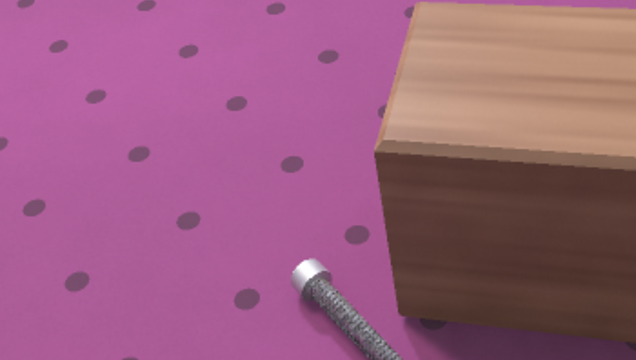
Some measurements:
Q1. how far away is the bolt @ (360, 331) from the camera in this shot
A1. It's roughly 16.8 centimetres from the lens.

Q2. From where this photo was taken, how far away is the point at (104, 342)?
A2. I'd estimate 17.9 centimetres.

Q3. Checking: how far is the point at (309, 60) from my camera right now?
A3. Maybe 22.3 centimetres.

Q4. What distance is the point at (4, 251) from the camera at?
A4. Depth: 19.7 centimetres.

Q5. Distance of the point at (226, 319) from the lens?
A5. The camera is 17.9 centimetres from the point at (226, 319).

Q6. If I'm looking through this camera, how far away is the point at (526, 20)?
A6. 15.8 centimetres.

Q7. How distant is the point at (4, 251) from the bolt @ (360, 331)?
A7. Looks like 7.3 centimetres.

